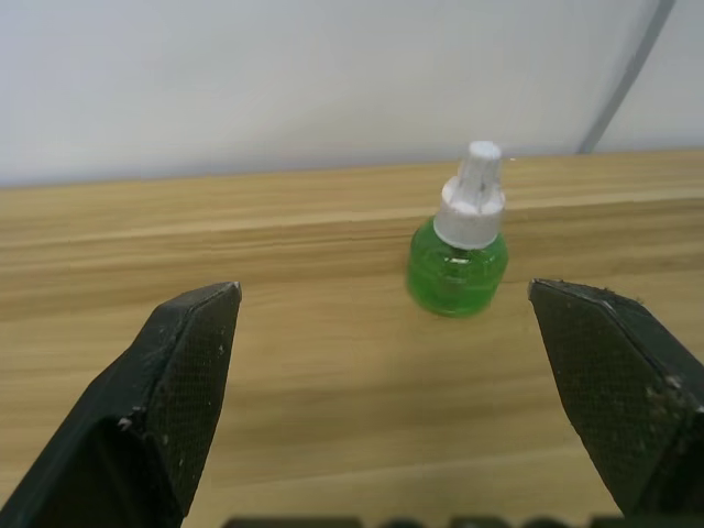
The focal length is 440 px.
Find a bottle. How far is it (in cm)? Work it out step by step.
Position in the image: (458, 259)
Endpoints: (433, 312), (500, 161)
Apparent size = √((500 - 433)² + (312 - 161)²) = 165 px
True size ≈ 7.0 cm
Depth = focal length · true size / apparent size = 440 · 7.0 / 165 = 18.7 cm
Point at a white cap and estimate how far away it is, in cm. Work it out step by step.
Position in the image: (468, 219)
Endpoints: (461, 248), (487, 141)
Apparent size = √((487 - 461)² + (248 - 141)²) = 110 px
True size ≈ 4.3 cm
Depth = focal length · true size / apparent size = 440 · 4.3 / 110 = 17.2 cm
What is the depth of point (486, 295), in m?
0.190
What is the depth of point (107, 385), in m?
0.061
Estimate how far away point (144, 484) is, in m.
0.061
